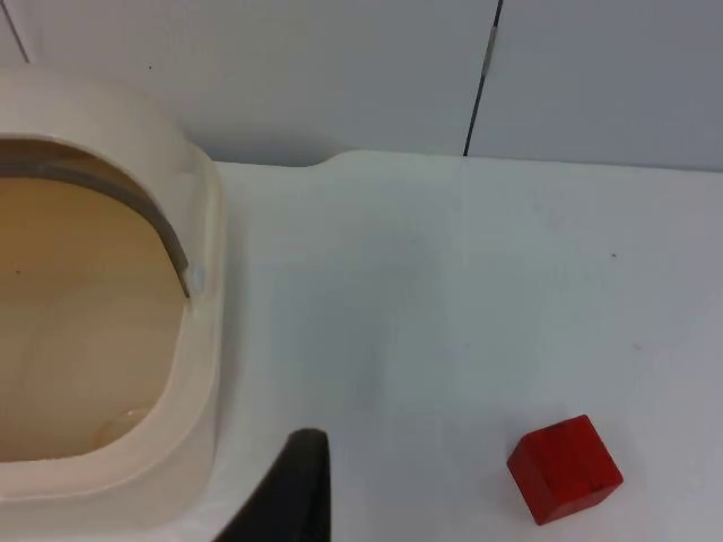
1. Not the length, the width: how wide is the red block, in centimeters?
approximately 6.9cm
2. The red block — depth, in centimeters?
approximately 44.9cm
